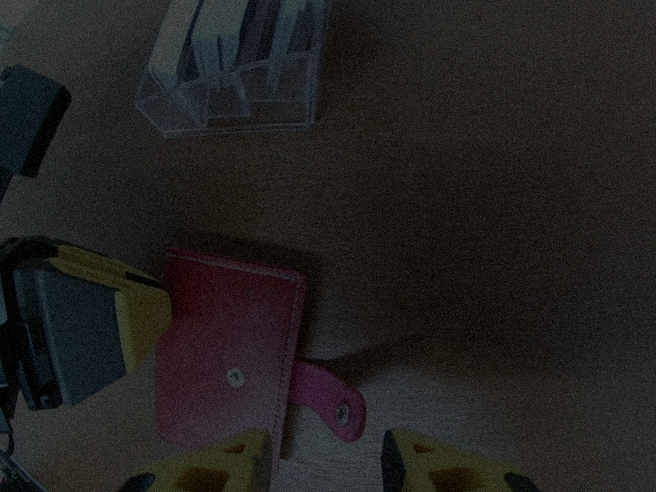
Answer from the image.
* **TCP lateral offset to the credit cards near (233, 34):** Left: 4 cm
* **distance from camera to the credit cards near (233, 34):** 11 cm
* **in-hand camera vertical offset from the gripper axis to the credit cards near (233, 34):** Up: 10 cm
